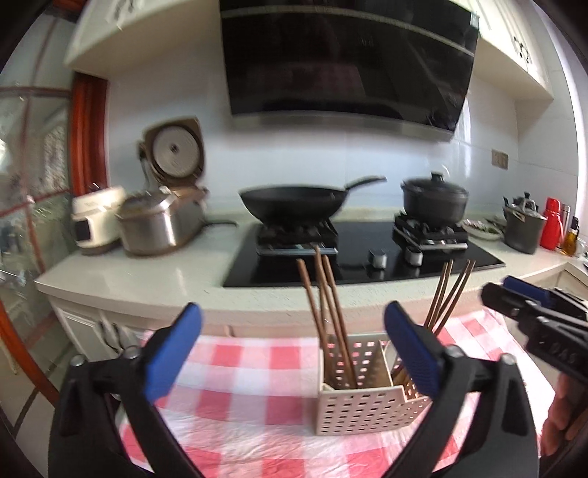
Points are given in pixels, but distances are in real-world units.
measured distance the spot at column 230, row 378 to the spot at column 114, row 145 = 45.8 inches
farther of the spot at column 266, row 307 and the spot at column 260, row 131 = the spot at column 260, row 131
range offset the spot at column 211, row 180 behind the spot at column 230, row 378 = 21.7 inches
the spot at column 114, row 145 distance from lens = 31.3 inches
